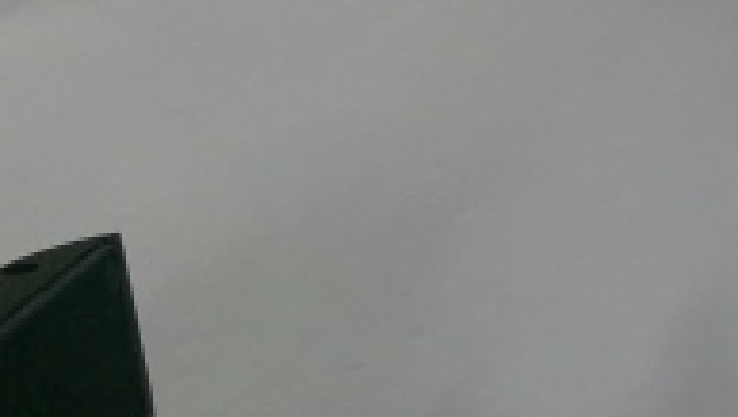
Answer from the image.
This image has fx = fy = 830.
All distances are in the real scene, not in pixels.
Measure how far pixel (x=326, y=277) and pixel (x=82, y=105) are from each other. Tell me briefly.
Straight-line distance, pixel (x=326, y=277) to pixel (x=82, y=105): 80mm.

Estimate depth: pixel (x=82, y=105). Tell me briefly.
In camera coordinates, pixel (x=82, y=105) has a depth of 206mm.

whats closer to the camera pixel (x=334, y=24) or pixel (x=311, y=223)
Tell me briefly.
Depth-wise, of pixel (x=334, y=24) and pixel (x=311, y=223), the nearer is pixel (x=311, y=223).

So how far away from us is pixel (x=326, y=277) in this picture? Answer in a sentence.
Seen from the camera, pixel (x=326, y=277) lies at a depth of 164mm.

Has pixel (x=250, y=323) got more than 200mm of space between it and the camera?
No

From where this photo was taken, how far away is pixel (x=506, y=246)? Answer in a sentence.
From where the picture was taken, pixel (x=506, y=246) is about 162mm away.

